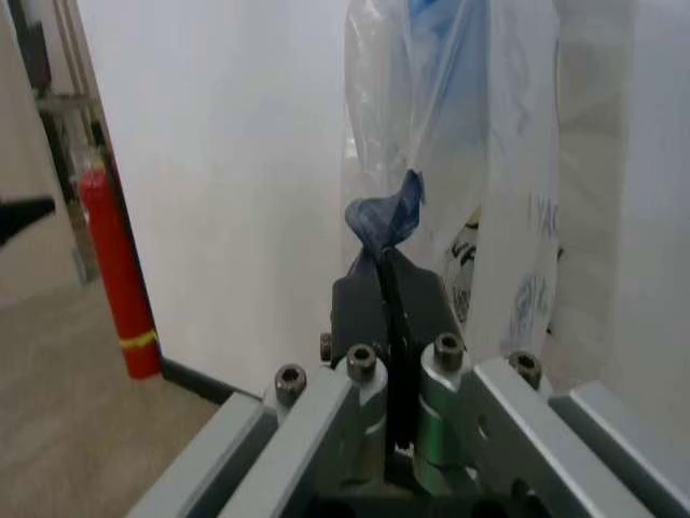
[request] How far back from the lens is the spot at (69, 259)?
[reply] 63.5 inches
[request] How far back from the lens is the spot at (609, 57)?
[reply] 13.0 inches
[request] How far back from the lens is the spot at (311, 59)?
[reply] 19.1 inches
[request] How far back from the lens is the spot at (247, 349)?
[reply] 28.3 inches
[request] How far back from the lens is the spot at (180, 408)?
[reply] 32.9 inches
[request] How far back from the lens is the spot at (130, 307)?
[reply] 35.3 inches
[request] Camera-to-spot at (209, 264) range?
[reply] 28.1 inches
